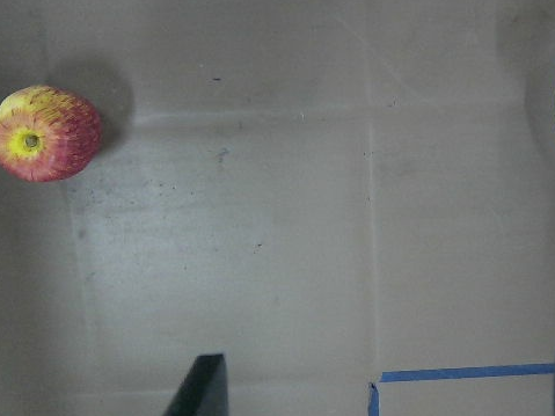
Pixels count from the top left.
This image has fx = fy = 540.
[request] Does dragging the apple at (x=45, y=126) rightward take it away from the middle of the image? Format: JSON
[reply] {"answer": "no"}
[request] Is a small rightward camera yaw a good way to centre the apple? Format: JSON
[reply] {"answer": "no"}
